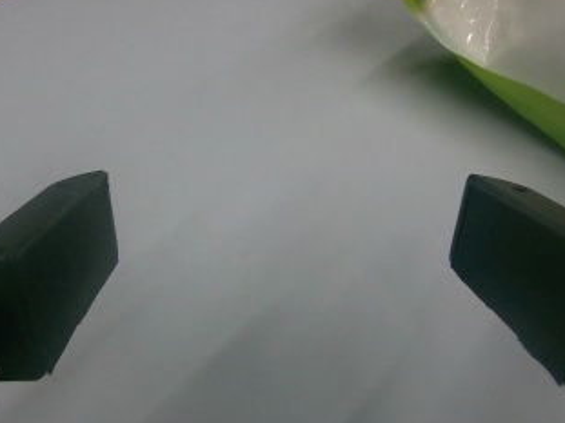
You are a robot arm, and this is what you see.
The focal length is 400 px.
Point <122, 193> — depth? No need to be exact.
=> The depth is 17 cm.
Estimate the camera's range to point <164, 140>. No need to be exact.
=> Roughly 19 cm from the viewpoint.
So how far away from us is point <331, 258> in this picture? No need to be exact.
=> Roughly 14 cm from the viewpoint.
